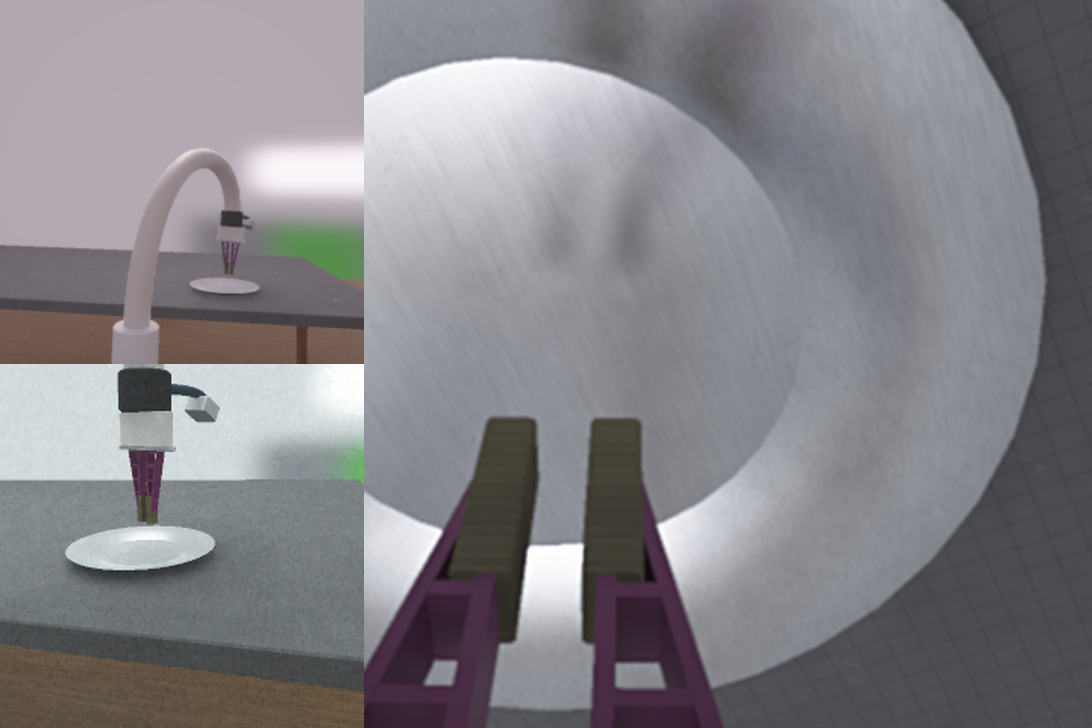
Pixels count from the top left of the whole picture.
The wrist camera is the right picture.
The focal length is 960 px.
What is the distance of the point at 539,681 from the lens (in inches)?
9.85

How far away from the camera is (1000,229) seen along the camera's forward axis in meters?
0.191

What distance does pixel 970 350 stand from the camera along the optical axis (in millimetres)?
206

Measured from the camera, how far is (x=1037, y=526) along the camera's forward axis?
0.820 ft

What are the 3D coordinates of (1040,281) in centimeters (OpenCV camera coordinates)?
(6.1, -1.7, 19.6)

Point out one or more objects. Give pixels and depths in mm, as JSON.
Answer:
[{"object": "plate", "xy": [521, 216], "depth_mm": 193}]

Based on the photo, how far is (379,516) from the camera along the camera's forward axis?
23.0 centimetres

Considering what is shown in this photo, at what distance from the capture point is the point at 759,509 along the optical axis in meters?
0.233

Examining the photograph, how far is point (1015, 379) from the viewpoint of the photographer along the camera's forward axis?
0.208 m

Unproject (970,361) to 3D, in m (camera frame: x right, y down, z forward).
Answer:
(0.050, -0.001, 0.207)

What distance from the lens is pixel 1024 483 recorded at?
0.796 ft
